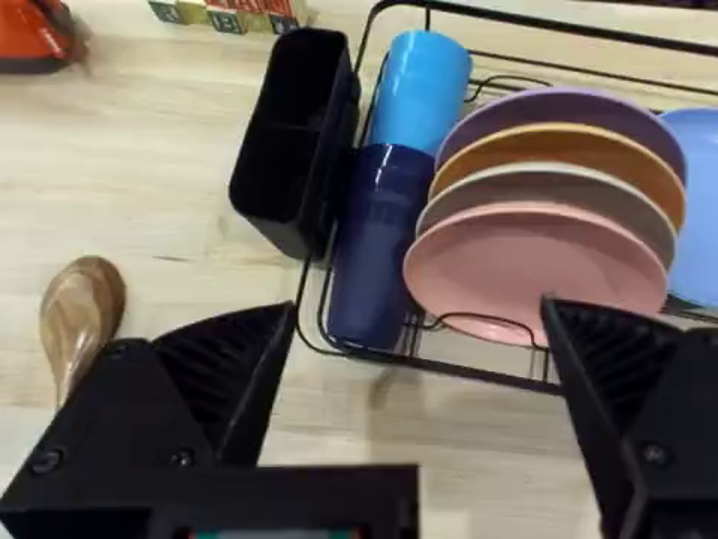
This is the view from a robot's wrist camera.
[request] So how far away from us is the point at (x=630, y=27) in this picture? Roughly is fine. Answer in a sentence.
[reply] The distance between the lens and the point at (x=630, y=27) is 53 centimetres.
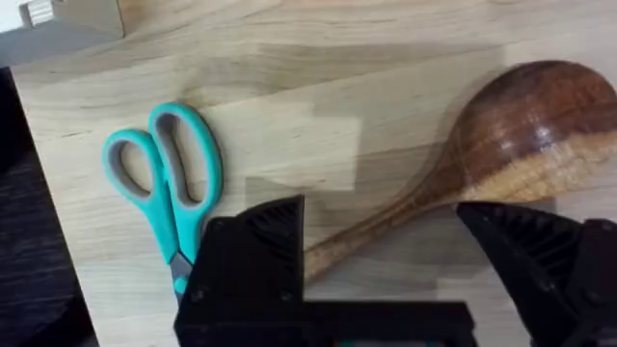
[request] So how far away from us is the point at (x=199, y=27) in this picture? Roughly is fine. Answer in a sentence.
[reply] The distance between the lens and the point at (x=199, y=27) is 21 centimetres.
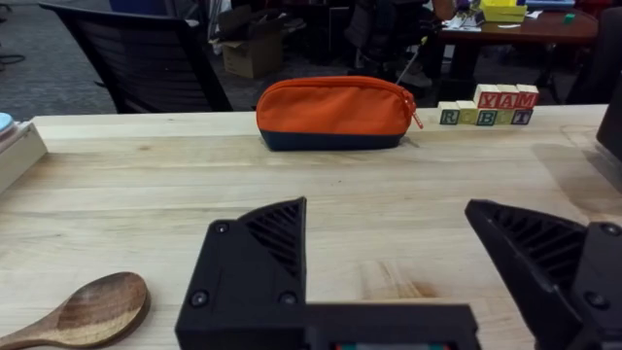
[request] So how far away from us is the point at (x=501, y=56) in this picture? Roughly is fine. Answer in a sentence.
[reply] The distance between the lens and the point at (x=501, y=56) is 351 centimetres.
